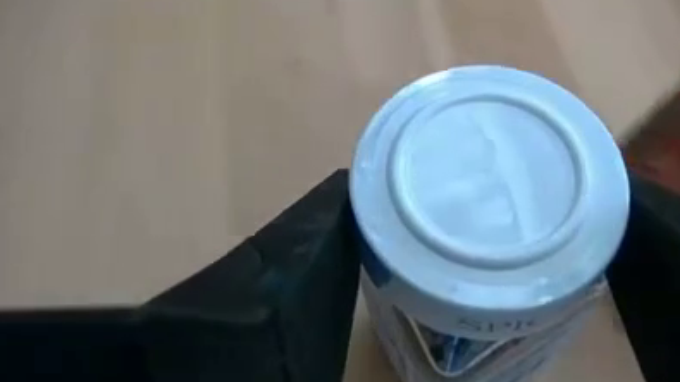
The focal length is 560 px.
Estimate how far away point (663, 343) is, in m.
0.079
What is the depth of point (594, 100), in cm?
23.2
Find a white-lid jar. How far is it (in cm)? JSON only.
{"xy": [491, 188], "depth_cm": 8.3}
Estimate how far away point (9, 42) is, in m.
0.208
